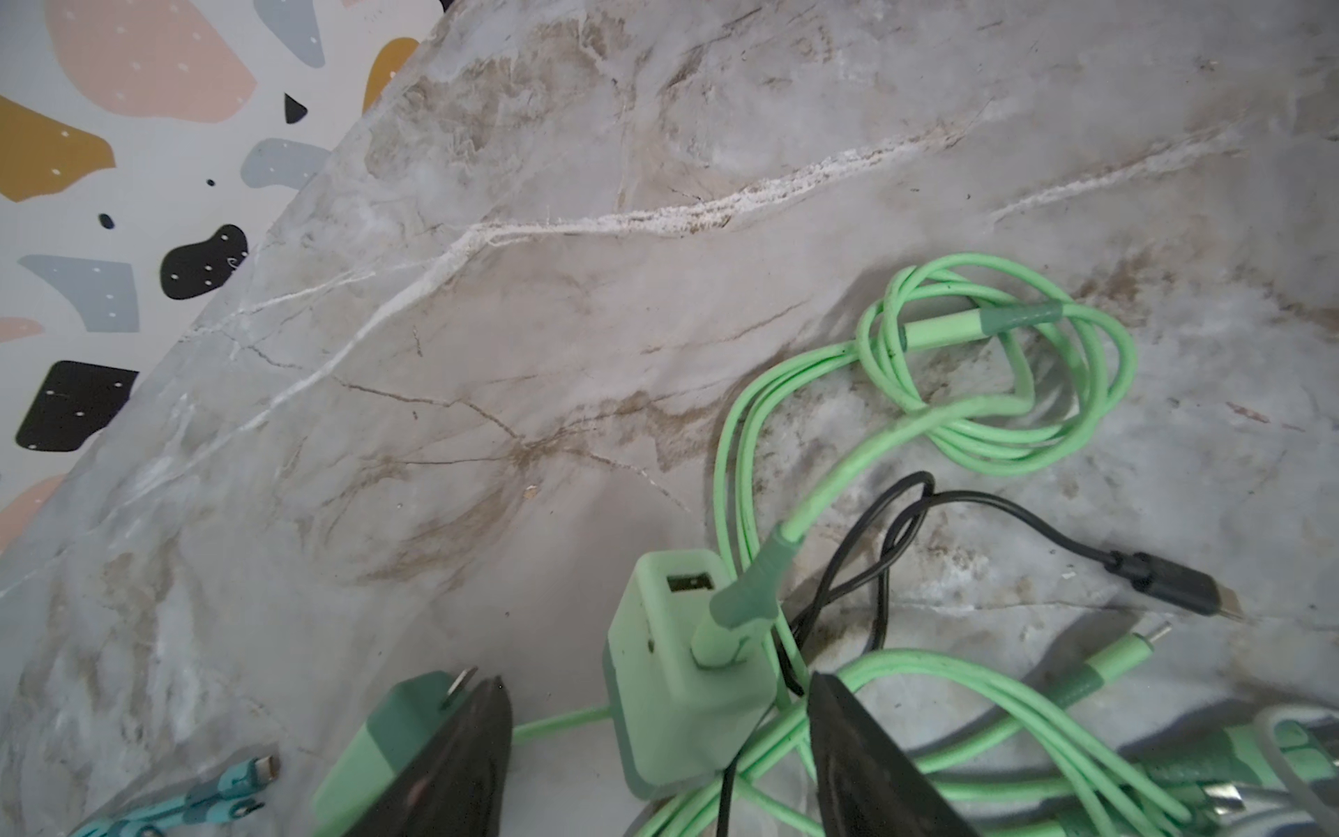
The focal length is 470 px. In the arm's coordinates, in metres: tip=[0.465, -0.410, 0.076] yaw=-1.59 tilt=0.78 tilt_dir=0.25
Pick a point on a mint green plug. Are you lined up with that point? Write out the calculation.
Mint green plug: pixel (674, 674)
Spot straight below the gripper: (663, 698)
Error right in the picture ≈ 0.002 m
Error up in the picture ≈ 0.005 m
Picture right, in the arm's axes = (cos(yaw), sin(yaw)) = (cos(-1.59), sin(-1.59)) = (-0.019, -1.000)
Picture up, in the arm's axes = (-sin(yaw), cos(yaw)) = (1.000, -0.019)
Move = error right * picture right + error up * picture up = 0.002 * (-0.019, -1.000) + 0.005 * (1.000, -0.019) = (0.005, -0.002) m
Goal = tip + move = (0.465, -0.410) + (0.005, -0.002) = (0.470, -0.412) m
Length of the move = sqrt(0.005^2 + (-0.002)^2) = 0.005 m
Lined up (within 0.02 m)? 0.005 < 0.02, so yes
